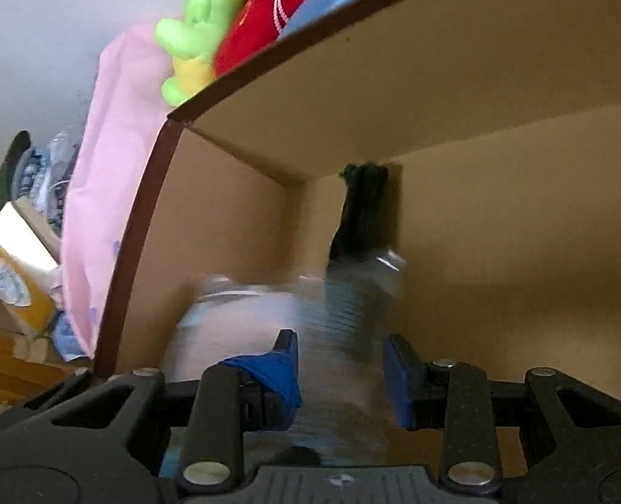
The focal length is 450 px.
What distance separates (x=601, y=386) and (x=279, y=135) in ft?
0.731

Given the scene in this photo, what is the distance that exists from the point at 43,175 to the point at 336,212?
2.304ft

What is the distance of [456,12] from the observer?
0.160 m

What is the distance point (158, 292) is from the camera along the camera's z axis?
0.254 metres

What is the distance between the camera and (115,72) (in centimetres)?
62.4

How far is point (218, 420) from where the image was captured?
0.228ft

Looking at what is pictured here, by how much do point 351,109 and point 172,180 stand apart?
4.59 inches

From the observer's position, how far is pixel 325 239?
289mm

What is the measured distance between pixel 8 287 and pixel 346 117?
73.0 centimetres

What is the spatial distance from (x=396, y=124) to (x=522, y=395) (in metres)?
0.187

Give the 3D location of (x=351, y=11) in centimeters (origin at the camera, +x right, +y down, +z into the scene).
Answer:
(1.6, -10.2, 17.3)

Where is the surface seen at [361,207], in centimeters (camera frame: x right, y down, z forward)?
(2.9, -2.5, 25.3)

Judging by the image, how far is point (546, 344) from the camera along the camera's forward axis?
17.3cm

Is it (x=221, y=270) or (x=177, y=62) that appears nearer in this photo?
(x=221, y=270)

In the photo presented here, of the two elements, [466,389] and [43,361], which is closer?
[466,389]

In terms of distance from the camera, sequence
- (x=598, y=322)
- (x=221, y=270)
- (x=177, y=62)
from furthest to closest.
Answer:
(x=177, y=62), (x=221, y=270), (x=598, y=322)

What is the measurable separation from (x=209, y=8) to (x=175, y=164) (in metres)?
0.306

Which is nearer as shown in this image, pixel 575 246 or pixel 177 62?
pixel 575 246

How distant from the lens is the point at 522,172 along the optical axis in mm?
207

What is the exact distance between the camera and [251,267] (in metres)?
0.305

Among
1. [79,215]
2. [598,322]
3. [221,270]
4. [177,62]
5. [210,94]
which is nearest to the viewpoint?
[598,322]

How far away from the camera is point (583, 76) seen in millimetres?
170

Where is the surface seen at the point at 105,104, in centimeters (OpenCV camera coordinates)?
(-32.1, -22.2, 62.1)
